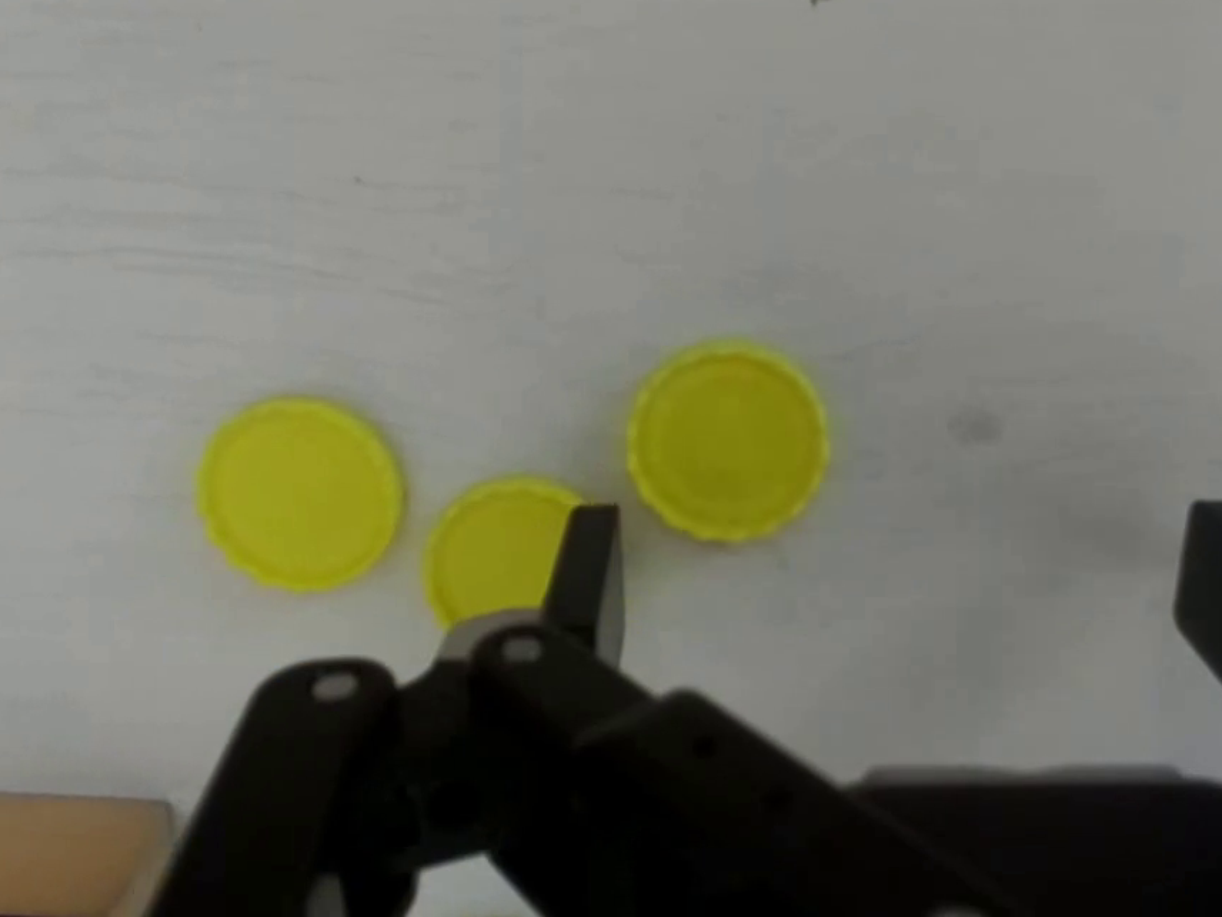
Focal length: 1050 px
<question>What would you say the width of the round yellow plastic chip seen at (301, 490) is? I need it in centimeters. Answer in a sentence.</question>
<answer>Side to side, the width of the round yellow plastic chip seen at (301, 490) is about 3.2 cm.</answer>
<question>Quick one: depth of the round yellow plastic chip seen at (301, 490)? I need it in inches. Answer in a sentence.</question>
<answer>The range from the camera to the round yellow plastic chip seen at (301, 490) is 6.6 in.</answer>
